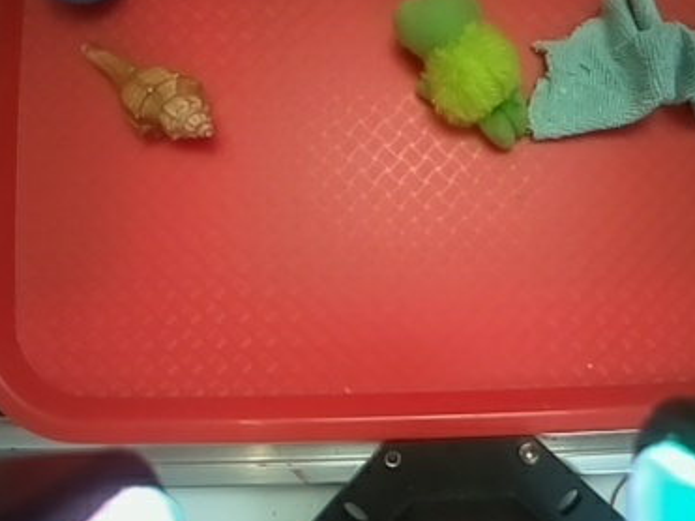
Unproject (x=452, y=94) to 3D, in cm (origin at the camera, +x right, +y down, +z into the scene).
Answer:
(4.6, -7.3, 27.0)

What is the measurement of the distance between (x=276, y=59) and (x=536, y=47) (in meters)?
0.122

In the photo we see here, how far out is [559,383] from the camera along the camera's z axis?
27.2 centimetres

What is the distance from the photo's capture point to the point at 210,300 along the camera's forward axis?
290mm

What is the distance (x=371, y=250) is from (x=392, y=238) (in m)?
0.011

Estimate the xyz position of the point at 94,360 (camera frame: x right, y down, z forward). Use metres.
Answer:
(-0.117, 0.046, 0.294)

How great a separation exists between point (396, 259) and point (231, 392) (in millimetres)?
96

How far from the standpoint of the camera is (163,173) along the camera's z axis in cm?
29.6

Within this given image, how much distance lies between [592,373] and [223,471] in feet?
0.578

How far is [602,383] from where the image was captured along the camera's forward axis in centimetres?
27.1

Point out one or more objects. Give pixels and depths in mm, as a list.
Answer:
- blue cloth (652,77): 262 mm
- red tray (409,340): 280 mm
- green plush toy (463,62): 265 mm

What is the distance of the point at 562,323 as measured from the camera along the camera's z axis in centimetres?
27.4

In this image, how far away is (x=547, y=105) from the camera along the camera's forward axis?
0.276 m

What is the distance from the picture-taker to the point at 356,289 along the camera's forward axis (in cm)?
28.4

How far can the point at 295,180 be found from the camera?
0.290 m
